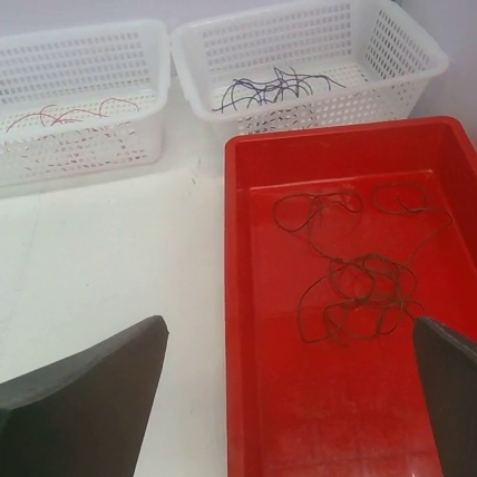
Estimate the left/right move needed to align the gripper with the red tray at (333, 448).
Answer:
right 3.7 cm
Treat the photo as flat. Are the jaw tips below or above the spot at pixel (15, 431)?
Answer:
above
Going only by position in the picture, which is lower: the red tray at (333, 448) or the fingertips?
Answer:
the red tray at (333, 448)
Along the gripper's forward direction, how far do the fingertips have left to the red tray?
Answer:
4.1 cm
